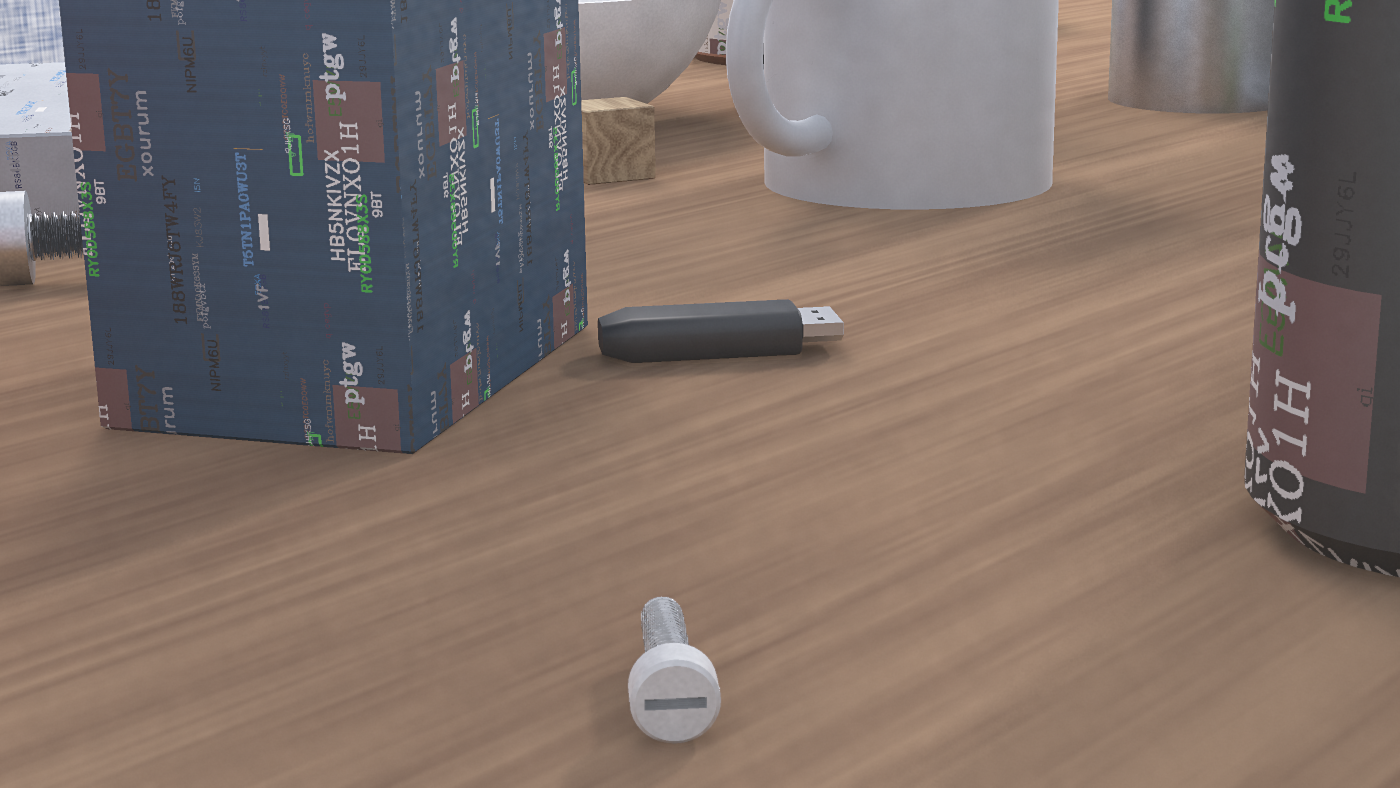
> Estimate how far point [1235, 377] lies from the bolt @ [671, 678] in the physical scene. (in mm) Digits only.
198
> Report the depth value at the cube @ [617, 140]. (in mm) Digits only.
626
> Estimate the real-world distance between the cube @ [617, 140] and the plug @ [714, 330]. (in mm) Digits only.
208
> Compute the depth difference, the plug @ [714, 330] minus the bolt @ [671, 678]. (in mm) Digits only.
173
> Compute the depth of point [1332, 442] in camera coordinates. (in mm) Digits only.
308
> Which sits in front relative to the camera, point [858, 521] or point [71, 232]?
point [858, 521]
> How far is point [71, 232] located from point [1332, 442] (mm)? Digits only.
320
